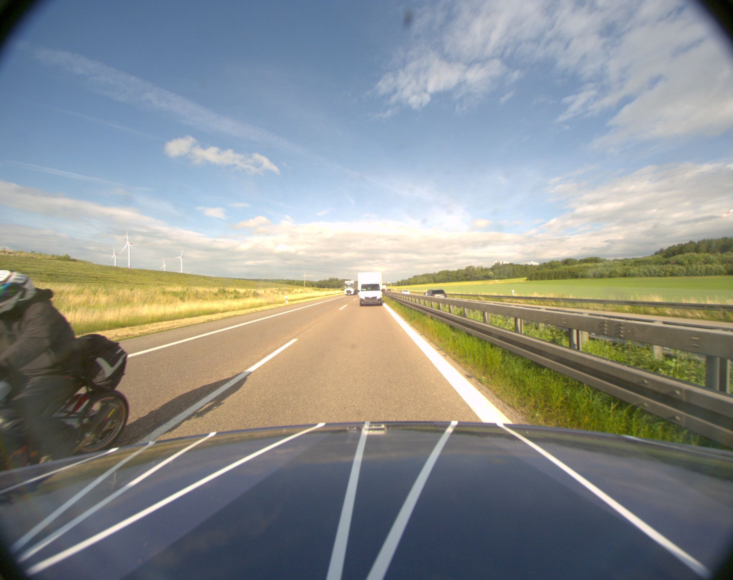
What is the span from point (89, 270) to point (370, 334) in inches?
2592

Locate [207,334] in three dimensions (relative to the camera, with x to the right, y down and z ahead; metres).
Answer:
(-6.62, 1.72, 10.61)

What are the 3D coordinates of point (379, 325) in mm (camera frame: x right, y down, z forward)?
(519, 1453, 11552)

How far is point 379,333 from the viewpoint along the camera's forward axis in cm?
952

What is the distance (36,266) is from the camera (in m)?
41.5

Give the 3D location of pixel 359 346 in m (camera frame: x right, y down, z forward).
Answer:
(-0.26, 1.54, 7.37)

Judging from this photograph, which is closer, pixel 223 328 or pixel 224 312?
pixel 223 328

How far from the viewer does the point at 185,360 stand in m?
6.50

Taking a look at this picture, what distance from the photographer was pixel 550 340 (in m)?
3.92

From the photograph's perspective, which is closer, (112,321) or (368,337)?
(368,337)

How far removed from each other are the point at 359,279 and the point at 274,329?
14346 millimetres

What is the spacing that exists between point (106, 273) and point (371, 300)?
56.8 m

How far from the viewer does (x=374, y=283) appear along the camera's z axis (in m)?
24.5

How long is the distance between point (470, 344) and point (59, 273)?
59090 millimetres

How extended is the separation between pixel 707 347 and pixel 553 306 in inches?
865

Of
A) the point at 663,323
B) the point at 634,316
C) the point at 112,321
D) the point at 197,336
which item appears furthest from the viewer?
the point at 634,316

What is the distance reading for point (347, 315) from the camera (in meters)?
16.2

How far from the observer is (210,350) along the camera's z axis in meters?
7.59

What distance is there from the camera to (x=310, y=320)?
46.0 feet

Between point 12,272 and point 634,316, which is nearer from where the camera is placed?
point 634,316

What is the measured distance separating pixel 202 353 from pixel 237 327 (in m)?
5.50

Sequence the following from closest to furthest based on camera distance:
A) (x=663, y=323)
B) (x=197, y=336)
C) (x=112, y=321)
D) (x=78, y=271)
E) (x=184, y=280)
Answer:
(x=197, y=336) → (x=663, y=323) → (x=112, y=321) → (x=78, y=271) → (x=184, y=280)

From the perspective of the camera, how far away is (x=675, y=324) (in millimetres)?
11317
